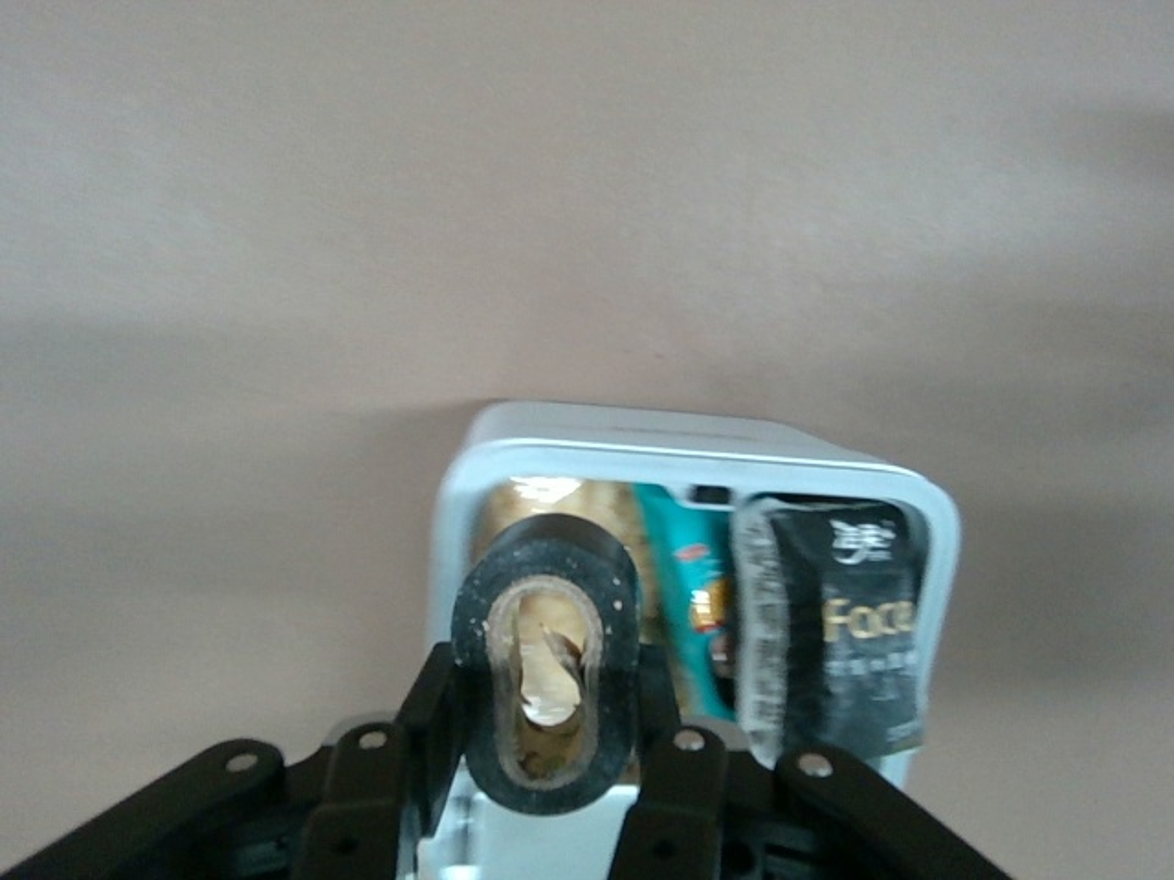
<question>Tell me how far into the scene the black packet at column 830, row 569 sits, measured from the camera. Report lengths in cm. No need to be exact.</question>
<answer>19 centimeters</answer>
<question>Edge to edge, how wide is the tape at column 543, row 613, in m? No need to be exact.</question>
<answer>0.04 meters</answer>
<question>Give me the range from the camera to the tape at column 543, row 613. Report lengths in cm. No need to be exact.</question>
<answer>15 centimeters</answer>
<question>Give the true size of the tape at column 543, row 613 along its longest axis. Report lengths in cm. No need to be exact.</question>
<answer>6 centimeters</answer>
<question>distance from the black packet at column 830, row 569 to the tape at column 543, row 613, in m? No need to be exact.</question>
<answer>0.08 meters</answer>
